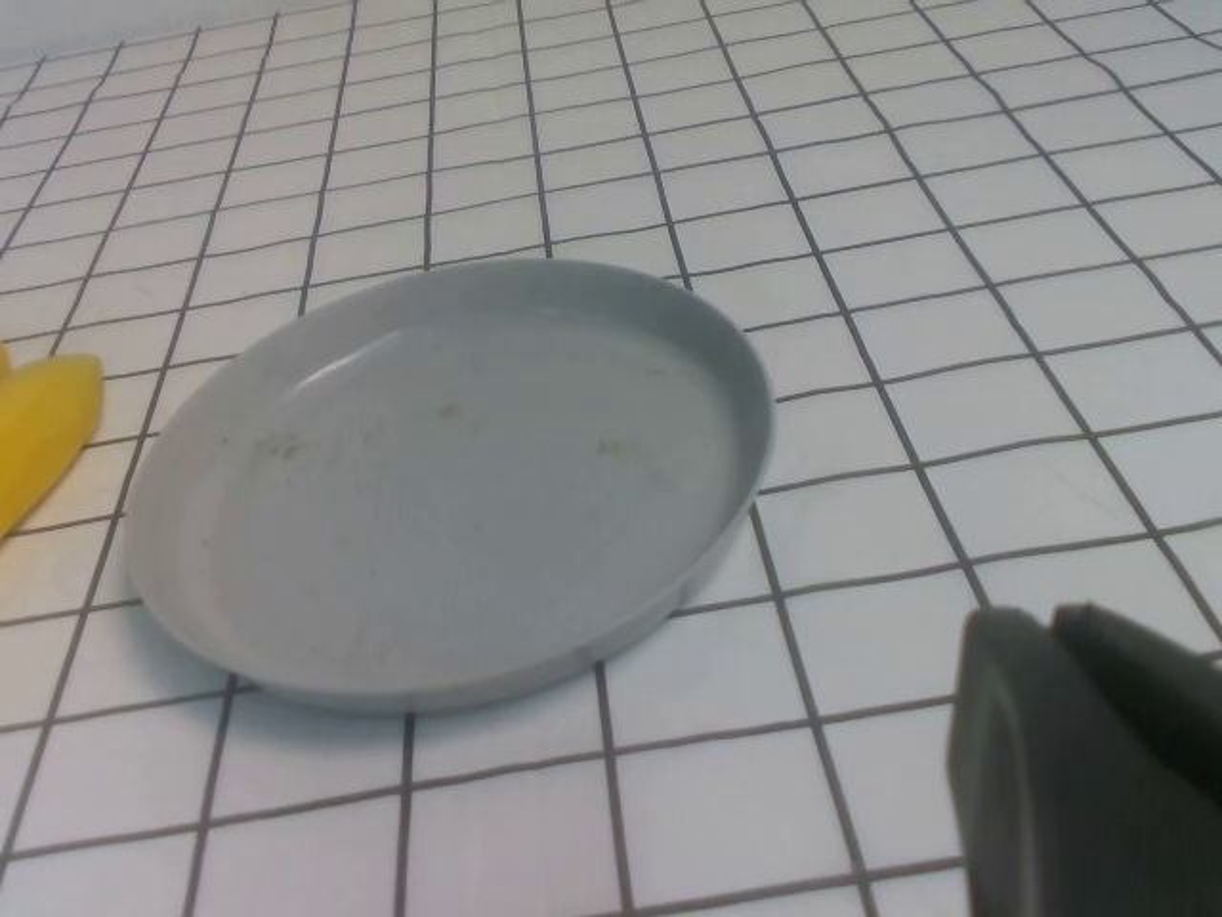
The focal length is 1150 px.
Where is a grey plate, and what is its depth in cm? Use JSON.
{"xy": [449, 480], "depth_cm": 35.4}
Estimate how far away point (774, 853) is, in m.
0.25
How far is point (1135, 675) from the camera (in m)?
0.10
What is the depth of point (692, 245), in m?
0.44
